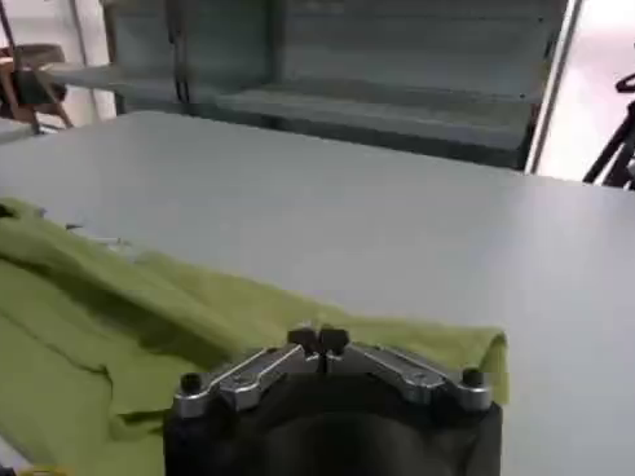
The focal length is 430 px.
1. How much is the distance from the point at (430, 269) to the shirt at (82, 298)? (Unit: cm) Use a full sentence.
In the real scene, the point at (430, 269) and the shirt at (82, 298) are separated by 28.6 cm, point to point.
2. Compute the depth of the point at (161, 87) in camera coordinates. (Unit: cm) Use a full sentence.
Along the camera's viewing axis, the point at (161, 87) is 151.3 cm out.
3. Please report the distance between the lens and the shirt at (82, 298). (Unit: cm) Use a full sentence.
The shirt at (82, 298) has a depth from the camera of 32.7 cm.
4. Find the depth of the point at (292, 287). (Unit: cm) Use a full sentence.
Seen from the camera, the point at (292, 287) lies at a depth of 35.1 cm.
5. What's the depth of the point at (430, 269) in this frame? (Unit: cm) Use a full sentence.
The point at (430, 269) has a depth from the camera of 37.5 cm.
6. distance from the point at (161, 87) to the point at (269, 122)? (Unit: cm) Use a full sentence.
A straight line from the point at (161, 87) to the point at (269, 122) would be 40.3 cm long.
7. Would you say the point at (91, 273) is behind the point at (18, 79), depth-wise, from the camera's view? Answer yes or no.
No
